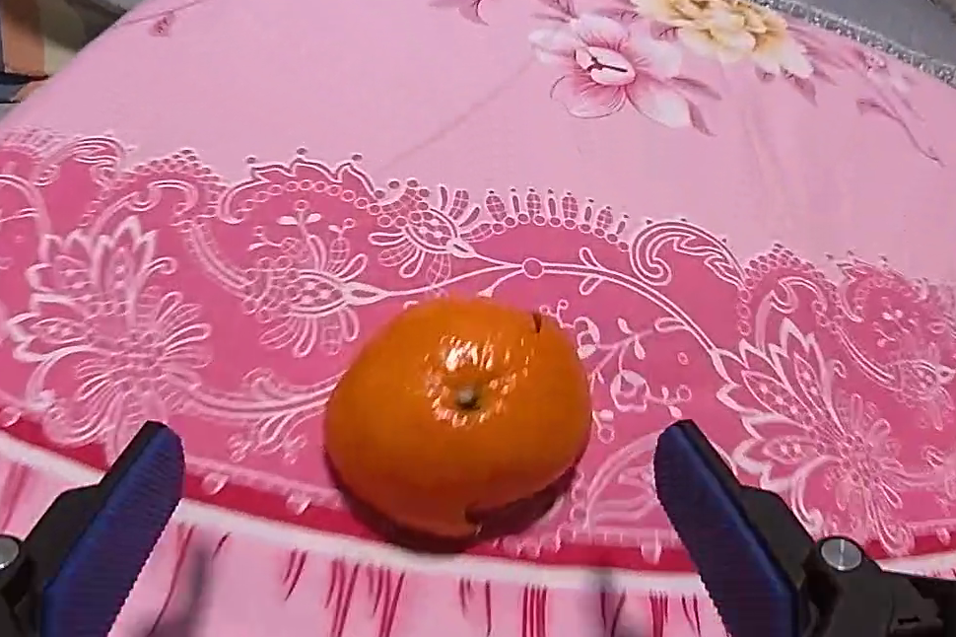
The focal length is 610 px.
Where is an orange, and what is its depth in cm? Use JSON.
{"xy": [458, 413], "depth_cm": 13.0}
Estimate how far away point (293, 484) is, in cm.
14.6
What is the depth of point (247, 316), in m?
0.179
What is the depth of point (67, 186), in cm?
20.9
